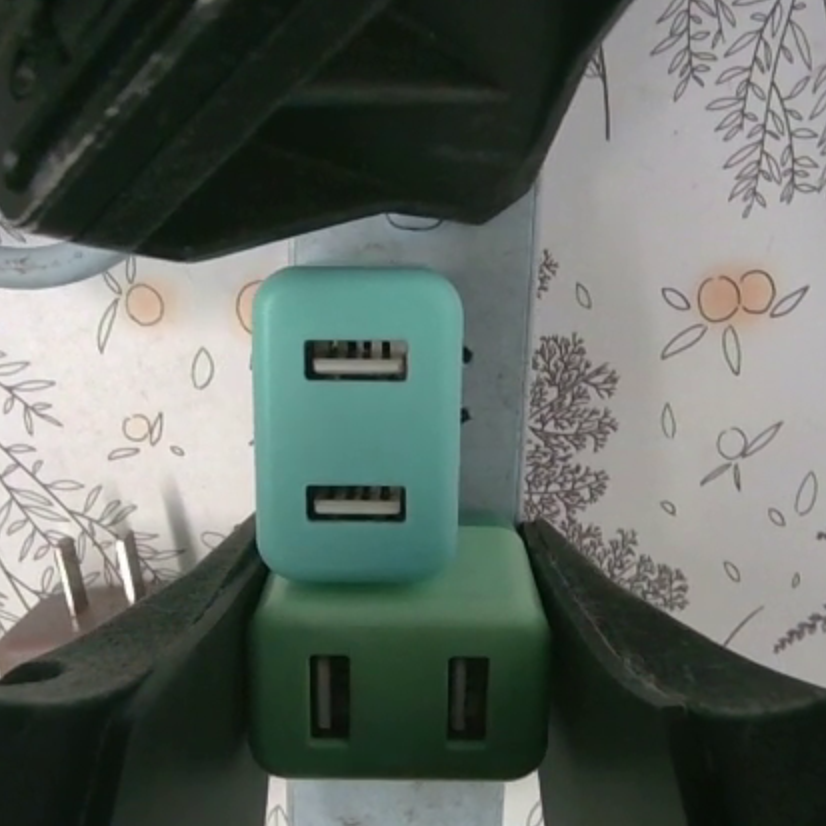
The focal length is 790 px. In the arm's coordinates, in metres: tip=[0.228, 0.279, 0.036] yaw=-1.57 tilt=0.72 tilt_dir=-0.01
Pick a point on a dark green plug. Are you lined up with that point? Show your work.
Dark green plug: pixel (397, 679)
Where the gripper would land, going straight down: (406, 531)
Gap right in the image ~ -0.001 m
Gap up in the image ~ -0.005 m
Image right, in the arm's axes = (cos(yaw), sin(yaw)) = (cos(-1.57), sin(-1.57)) = (0.001, -1.000)
Image up, in the arm's axes = (-sin(yaw), cos(yaw)) = (1.000, 0.001)
Move = gap right * image right + gap up * image up = -0.001 * (0.001, -1.000) + (-0.005) * (1.000, 0.001) = (-0.005, 0.001) m
Goal = tip + move = (0.228, 0.279) + (-0.005, 0.001) = (0.223, 0.280) m
Length of the move = sqrt((-0.005)**2 + 0.001**2) = 0.005 m
Lined up (within 0.02 m)? 0.005 < 0.02, so yes
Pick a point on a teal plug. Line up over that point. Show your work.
Teal plug: pixel (359, 425)
Where the gripper would land, going straight down: (406, 531)
Gap right in the image ~ -0.006 m
Gap up in the image ~ 0.028 m
Image right, in the arm's axes = (cos(yaw), sin(yaw)) = (cos(-1.57), sin(-1.57)) = (0.001, -1.000)
Image up, in the arm's axes = (-sin(yaw), cos(yaw)) = (1.000, 0.001)
Move = gap right * image right + gap up * image up = -0.006 * (0.001, -1.000) + 0.028 * (1.000, 0.001) = (0.028, 0.006) m
Goal = tip + move = (0.228, 0.279) + (0.028, 0.006) = (0.256, 0.285) m
Length of the move = sqrt(0.028**2 + 0.006**2) = 0.029 m
Lined up to begin with (within 0.02 m)? 0.029 >= 0.02, so no
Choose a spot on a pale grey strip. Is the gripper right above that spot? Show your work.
Pale grey strip: pixel (505, 455)
Where the gripper would land, going straight down: (406, 531)
Gap right in the image ~ 0.017 m
Gap up in the image ~ 0.016 m
Image right, in the arm's axes = (cos(yaw), sin(yaw)) = (cos(-1.57), sin(-1.57)) = (0.001, -1.000)
Image up, in the arm's axes = (-sin(yaw), cos(yaw)) = (1.000, 0.001)
Move = gap right * image right + gap up * image up = 0.017 * (0.001, -1.000) + 0.016 * (1.000, 0.001) = (0.016, -0.017) m
Goal = tip + move = (0.228, 0.279) + (0.016, -0.017) = (0.244, 0.262) m
Length of the move = sqrt(0.016**2 + (-0.017)**2) = 0.023 m
Lined up (within 0.02 m)? 0.023 >= 0.02, so no
